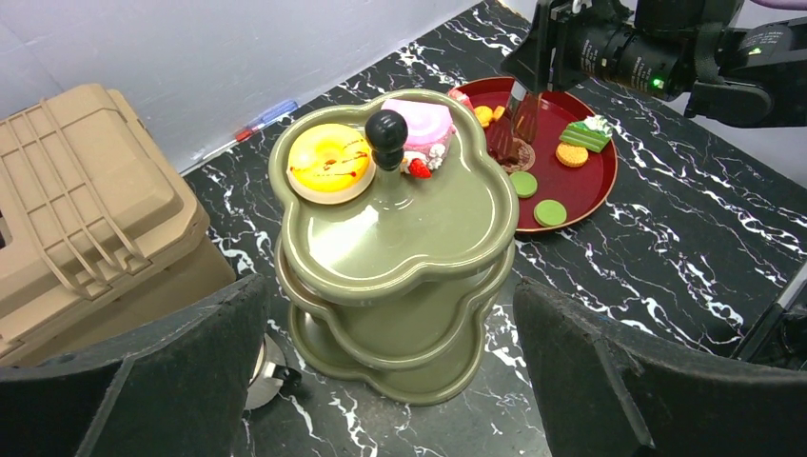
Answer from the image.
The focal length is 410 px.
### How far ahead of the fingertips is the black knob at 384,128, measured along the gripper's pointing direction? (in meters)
Roughly 0.140 m.

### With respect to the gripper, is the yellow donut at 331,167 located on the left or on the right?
Left.

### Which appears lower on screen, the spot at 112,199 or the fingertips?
The fingertips.

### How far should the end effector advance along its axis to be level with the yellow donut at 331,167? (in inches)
Roughly 6.1 in.

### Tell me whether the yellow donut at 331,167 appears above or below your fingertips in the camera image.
Above.

